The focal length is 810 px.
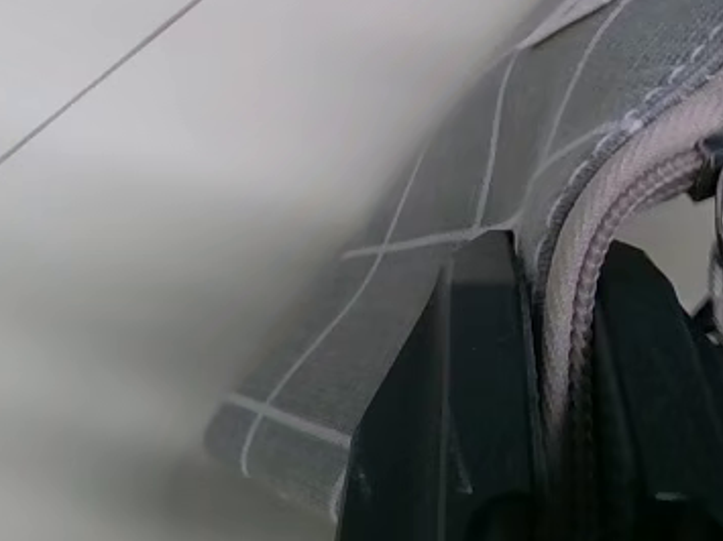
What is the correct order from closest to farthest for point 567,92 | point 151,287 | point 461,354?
point 461,354 < point 567,92 < point 151,287

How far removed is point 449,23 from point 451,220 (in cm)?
11.2

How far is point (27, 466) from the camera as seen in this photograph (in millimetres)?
169

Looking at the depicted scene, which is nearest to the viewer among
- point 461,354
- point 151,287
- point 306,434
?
point 461,354

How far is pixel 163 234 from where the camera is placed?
200 millimetres

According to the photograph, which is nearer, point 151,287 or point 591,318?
point 591,318

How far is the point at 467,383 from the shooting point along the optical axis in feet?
0.216

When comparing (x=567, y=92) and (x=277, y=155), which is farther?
(x=277, y=155)

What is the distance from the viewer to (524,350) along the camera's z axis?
0.223 feet

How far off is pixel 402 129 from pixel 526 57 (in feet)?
0.246

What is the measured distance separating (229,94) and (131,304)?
6.8cm

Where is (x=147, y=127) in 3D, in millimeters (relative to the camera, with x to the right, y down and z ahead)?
(-57, -39, 221)

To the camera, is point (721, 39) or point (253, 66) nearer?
point (721, 39)

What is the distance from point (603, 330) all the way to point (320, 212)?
13.8 cm

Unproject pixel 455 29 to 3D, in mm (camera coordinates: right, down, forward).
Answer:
(28, -73, 236)

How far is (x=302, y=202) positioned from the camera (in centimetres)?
20.4

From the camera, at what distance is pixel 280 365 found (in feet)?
0.547

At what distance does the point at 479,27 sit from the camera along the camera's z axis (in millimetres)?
236

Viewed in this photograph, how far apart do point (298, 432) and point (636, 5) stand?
3.42 inches

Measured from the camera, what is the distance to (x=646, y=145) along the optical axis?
0.254ft

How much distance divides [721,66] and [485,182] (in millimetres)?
55

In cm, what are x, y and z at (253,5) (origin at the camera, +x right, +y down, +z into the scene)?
(-3.3, -8.2, 24.6)

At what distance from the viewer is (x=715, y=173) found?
0.080m
